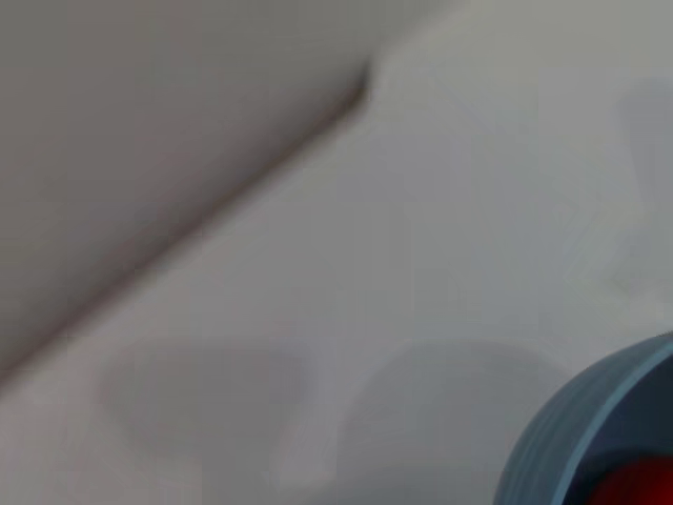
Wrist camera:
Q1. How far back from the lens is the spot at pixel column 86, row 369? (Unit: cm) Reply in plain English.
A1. About 31.5 cm from the camera.

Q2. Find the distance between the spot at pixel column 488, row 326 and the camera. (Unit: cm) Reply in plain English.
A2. 33.6 cm from the camera.

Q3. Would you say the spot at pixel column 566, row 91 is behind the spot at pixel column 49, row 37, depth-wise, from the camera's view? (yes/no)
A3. Yes

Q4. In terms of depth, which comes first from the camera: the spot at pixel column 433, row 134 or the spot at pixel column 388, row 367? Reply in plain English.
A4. The spot at pixel column 388, row 367, I think.

